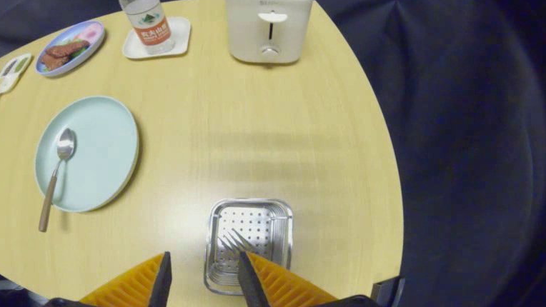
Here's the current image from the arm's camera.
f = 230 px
[request] For the log: distance between the white toaster near (267, 16) and the pale green plate near (107, 138), in inches? Tell me briefly.
[reply] Approximately 12.8 inches.
[request] I want the depth gap: how far behind the pale green plate near (107, 138) is the spot at pixel (279, 89), in inches? Tell me briefly.
[reply] By about 3.2 inches.
[request] Which is the more distant of the spoon near (58, 170) and the spot at pixel (86, 283)? Tell me briefly.
[reply] The spoon near (58, 170).
